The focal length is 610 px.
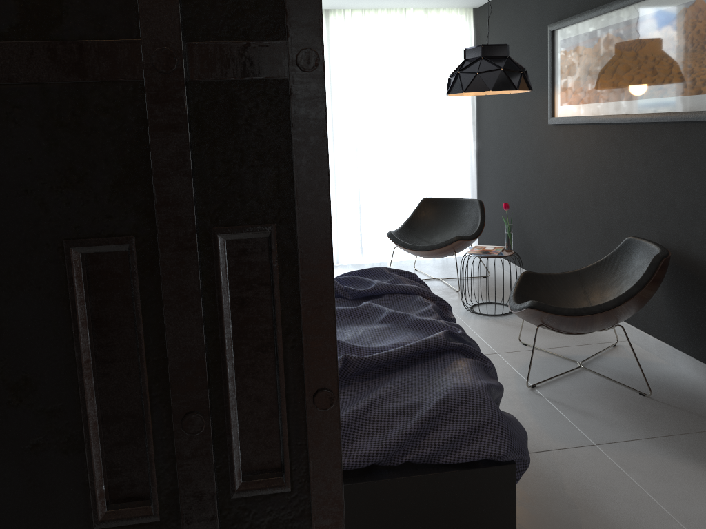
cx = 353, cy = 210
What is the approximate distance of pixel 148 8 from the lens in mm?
528

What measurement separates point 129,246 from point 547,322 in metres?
2.86

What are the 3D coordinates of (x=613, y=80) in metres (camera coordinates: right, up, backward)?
(1.61, 0.80, -3.75)

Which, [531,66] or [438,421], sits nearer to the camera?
[438,421]

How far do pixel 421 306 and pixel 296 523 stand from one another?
2118mm

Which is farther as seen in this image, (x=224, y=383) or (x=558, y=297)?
(x=558, y=297)

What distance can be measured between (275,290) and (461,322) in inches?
149

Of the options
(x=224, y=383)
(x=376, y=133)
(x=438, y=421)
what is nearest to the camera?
(x=224, y=383)

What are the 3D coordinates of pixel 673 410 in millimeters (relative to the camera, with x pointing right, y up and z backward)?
(1502, -937, -2850)

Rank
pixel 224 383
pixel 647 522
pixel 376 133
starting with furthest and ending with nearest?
pixel 376 133 > pixel 647 522 > pixel 224 383

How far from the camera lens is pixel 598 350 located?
3609mm

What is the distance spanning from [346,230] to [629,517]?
423 centimetres

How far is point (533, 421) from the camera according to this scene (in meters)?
2.79

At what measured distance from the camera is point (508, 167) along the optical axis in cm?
545

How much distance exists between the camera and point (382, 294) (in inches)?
114

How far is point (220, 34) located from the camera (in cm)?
56

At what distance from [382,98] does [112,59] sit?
220 inches

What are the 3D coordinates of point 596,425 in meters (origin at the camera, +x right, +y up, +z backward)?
(1.09, -0.97, -2.74)

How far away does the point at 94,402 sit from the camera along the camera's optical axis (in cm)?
57

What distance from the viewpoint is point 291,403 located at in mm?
619

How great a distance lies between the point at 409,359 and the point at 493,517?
0.58 meters

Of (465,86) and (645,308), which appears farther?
(465,86)

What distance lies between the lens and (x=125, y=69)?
0.53 metres
